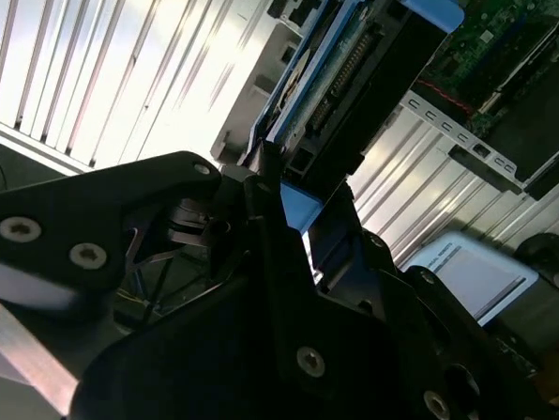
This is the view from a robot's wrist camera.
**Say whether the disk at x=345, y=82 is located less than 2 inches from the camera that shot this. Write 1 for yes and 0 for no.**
0

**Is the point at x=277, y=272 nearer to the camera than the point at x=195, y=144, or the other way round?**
The point at x=277, y=272.

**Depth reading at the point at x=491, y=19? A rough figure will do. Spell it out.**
Eighteen inches.

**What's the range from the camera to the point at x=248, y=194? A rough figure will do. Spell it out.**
Four inches.

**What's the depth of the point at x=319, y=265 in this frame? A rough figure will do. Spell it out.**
Five inches.

